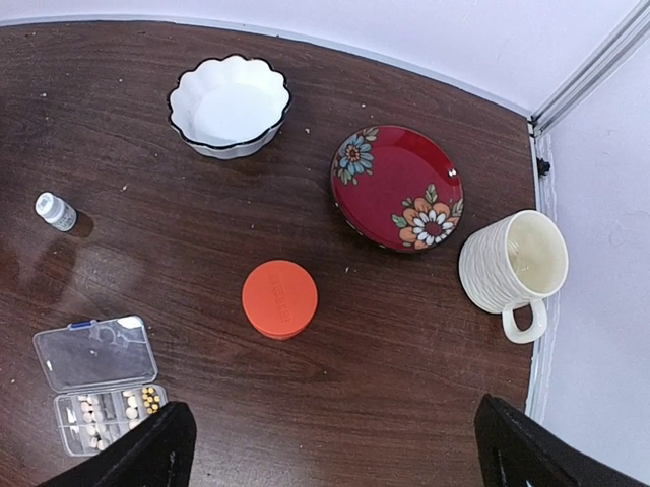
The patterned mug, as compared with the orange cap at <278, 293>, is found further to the right in the image.
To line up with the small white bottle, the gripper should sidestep left.
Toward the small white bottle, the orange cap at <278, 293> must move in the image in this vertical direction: up.
